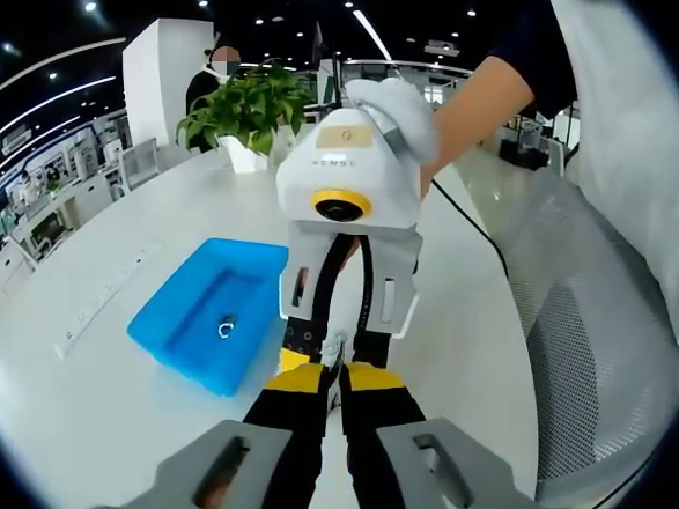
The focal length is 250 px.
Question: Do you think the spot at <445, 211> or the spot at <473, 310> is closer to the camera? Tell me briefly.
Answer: Looks like the spot at <473, 310>.

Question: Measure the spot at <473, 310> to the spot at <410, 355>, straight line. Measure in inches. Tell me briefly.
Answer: Approximately 4.0 inches.

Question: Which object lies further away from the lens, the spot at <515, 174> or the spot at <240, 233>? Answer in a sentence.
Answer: The spot at <515, 174> is further away.

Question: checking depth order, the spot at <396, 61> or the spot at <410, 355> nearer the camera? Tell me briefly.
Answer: The spot at <410, 355>, I think.

